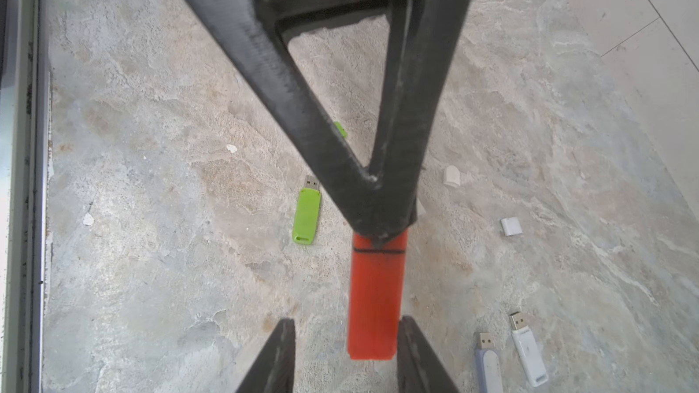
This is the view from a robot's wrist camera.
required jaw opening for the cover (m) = 0.017
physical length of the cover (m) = 0.038
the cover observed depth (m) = 0.096
